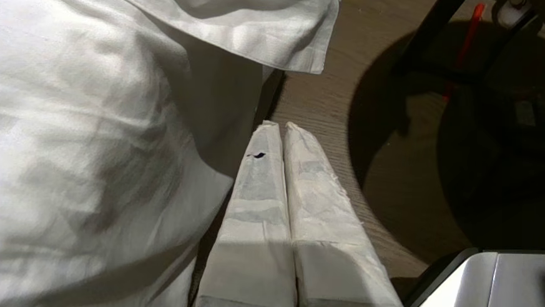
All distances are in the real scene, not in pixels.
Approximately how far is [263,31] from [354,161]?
0.540 meters

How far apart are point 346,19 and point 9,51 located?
2.349ft

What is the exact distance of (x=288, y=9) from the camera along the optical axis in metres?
0.213

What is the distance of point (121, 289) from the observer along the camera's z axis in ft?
0.700

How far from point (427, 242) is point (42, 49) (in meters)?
0.664

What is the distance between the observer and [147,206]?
214 millimetres

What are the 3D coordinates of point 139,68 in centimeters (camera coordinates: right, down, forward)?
(-5.8, -3.7, 17.3)

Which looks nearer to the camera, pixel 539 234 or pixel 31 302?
pixel 31 302

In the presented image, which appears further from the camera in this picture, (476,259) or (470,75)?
(470,75)

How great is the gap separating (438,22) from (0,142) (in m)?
0.586

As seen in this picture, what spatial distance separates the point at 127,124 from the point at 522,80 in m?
0.771

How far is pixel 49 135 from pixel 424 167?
66.6 centimetres

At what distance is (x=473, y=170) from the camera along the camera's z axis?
0.717 meters

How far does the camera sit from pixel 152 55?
18.1 cm

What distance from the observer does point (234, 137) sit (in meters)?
0.364

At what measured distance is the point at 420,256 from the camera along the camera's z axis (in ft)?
2.235

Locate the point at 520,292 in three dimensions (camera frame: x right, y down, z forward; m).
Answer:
(0.249, 0.140, 0.423)

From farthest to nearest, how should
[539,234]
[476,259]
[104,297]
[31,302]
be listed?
[539,234], [476,259], [104,297], [31,302]

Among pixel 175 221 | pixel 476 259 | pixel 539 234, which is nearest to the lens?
pixel 175 221

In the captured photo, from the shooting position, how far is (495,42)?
760 mm

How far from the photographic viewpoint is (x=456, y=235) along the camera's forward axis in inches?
27.24

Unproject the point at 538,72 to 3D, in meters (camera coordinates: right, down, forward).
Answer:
(0.470, -0.143, 0.751)
